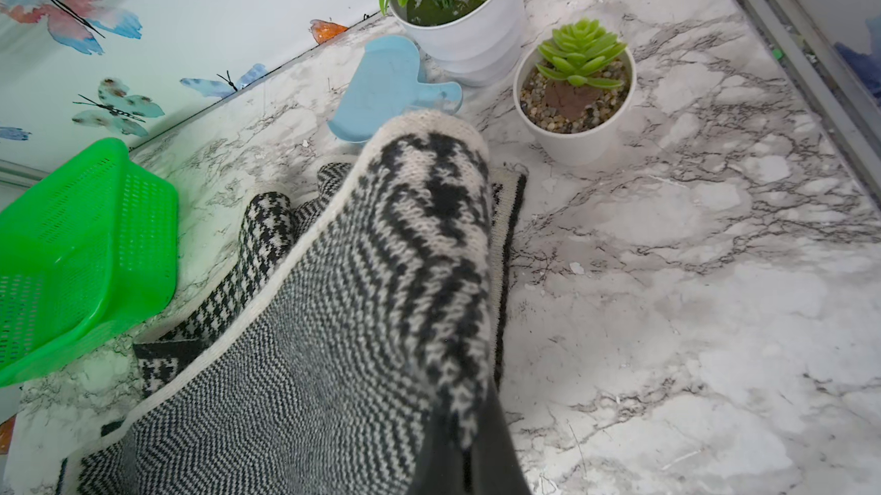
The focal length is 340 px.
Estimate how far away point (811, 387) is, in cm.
23.6
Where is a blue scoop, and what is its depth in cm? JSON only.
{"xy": [388, 90], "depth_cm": 44.6}
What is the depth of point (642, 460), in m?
0.257
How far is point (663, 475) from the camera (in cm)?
25.0
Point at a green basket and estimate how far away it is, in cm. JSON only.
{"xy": [72, 259], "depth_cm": 59.2}
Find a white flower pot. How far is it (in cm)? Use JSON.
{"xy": [476, 45], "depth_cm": 31.9}
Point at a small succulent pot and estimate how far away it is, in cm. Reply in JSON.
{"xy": [574, 132], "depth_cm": 26.7}
